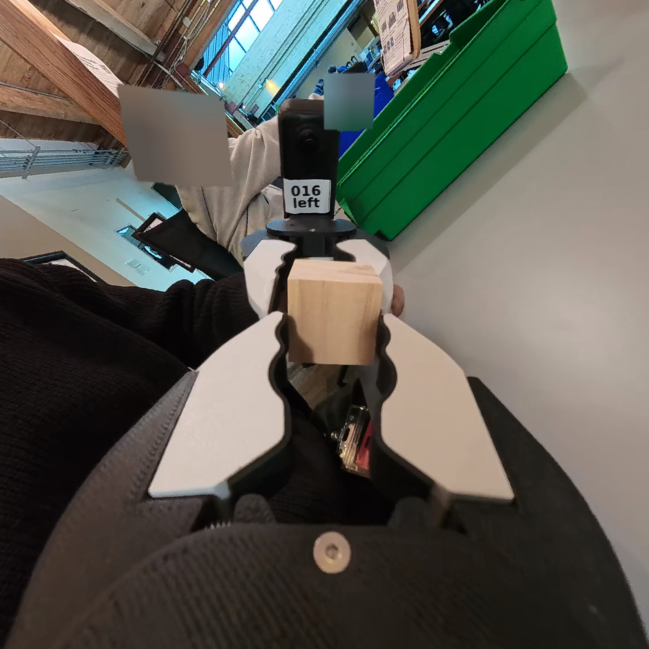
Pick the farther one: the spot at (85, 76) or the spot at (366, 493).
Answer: spot at (85, 76)
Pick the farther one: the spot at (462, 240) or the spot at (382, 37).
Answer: spot at (382, 37)
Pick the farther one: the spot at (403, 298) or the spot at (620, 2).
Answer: spot at (620, 2)
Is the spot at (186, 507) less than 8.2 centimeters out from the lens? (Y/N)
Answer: Y.
